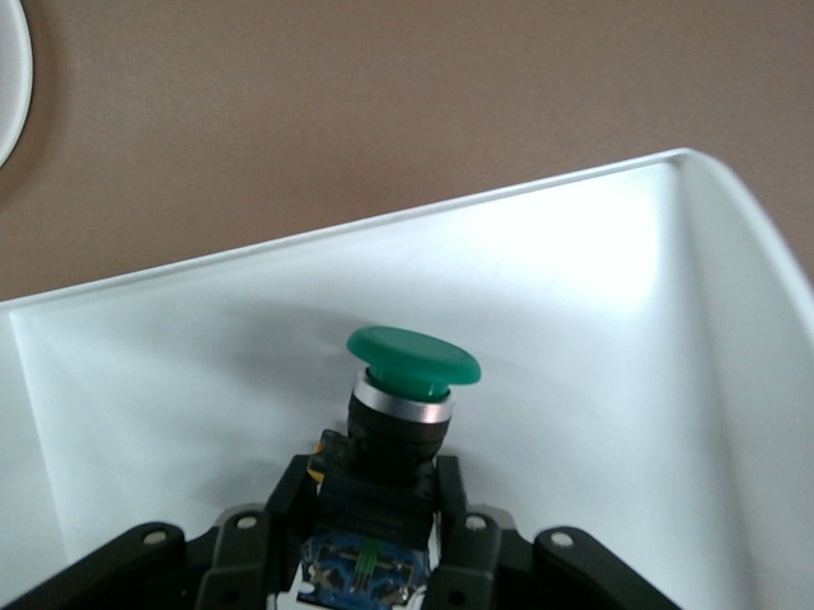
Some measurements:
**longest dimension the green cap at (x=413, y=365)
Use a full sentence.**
The true length of the green cap at (x=413, y=365), not its pixel size, is 4 cm.

